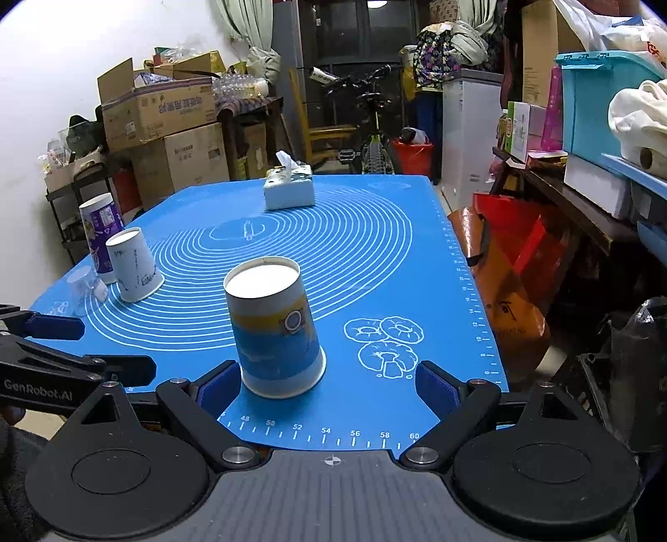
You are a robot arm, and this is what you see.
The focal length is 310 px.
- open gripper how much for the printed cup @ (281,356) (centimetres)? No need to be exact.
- About 5 centimetres.
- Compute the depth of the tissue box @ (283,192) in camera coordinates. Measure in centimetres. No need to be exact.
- The tissue box @ (283,192) sits about 53 centimetres away.
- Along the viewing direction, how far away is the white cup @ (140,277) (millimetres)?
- Depth: 327 millimetres.
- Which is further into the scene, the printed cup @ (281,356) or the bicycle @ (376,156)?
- the bicycle
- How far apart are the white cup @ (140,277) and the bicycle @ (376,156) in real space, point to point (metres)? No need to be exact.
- I get 0.76 metres.
